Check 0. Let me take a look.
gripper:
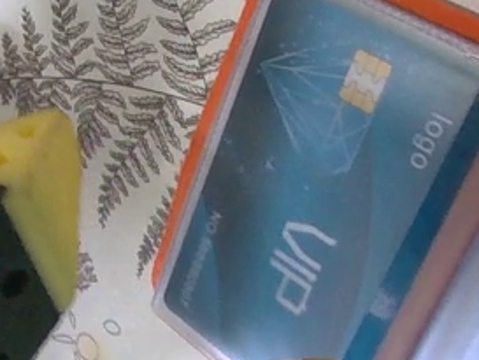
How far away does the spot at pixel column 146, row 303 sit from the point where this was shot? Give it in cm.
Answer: In this image, the depth of the spot at pixel column 146, row 303 is roughly 19.6 cm.
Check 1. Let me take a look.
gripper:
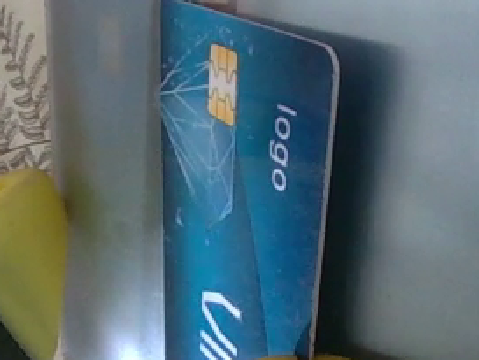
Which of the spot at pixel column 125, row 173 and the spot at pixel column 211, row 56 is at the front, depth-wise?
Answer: Checking the spot at pixel column 125, row 173 against the spot at pixel column 211, row 56, the one with less depth is the spot at pixel column 211, row 56.
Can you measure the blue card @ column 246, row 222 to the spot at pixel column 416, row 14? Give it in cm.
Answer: Straight-line distance, the blue card @ column 246, row 222 to the spot at pixel column 416, row 14: 4.0 cm.
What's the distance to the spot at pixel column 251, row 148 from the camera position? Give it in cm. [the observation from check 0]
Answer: The estimated depth of the spot at pixel column 251, row 148 from the camera is 15.5 cm.
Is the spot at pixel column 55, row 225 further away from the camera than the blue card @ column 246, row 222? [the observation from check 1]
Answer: yes
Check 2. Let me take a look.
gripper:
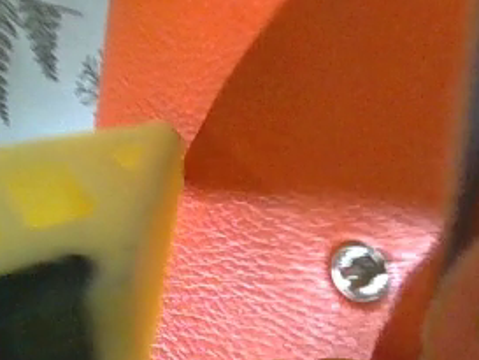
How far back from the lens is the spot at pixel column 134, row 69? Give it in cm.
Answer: The distance from the camera to the spot at pixel column 134, row 69 is 11.3 cm.
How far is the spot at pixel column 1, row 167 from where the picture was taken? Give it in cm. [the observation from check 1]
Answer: The distance from the camera to the spot at pixel column 1, row 167 is 21.2 cm.
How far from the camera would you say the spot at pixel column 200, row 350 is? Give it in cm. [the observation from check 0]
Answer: The range from the camera to the spot at pixel column 200, row 350 is 17.4 cm.
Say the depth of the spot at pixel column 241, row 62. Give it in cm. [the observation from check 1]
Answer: The camera's distance to the spot at pixel column 241, row 62 comes out to 10.0 cm.
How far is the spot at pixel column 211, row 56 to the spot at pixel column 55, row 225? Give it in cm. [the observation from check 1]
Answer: The actual distance between the spot at pixel column 211, row 56 and the spot at pixel column 55, row 225 is close to 6.7 cm.
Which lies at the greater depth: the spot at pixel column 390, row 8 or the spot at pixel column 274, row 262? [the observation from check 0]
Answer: Ranking the spot at pixel column 390, row 8 and the spot at pixel column 274, row 262 by depth, the farther comes out as the spot at pixel column 274, row 262.
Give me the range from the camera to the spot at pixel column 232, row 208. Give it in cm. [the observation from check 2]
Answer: The spot at pixel column 232, row 208 lies at roughly 10.3 cm from the camera.
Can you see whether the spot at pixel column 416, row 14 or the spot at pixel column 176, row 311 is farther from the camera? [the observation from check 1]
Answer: Between the spot at pixel column 416, row 14 and the spot at pixel column 176, row 311, the greater distance from the camera belongs to the spot at pixel column 176, row 311.
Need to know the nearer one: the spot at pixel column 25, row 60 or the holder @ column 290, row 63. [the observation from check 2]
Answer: The spot at pixel column 25, row 60 and the holder @ column 290, row 63 differ in depth, and the closer of them is the holder @ column 290, row 63.
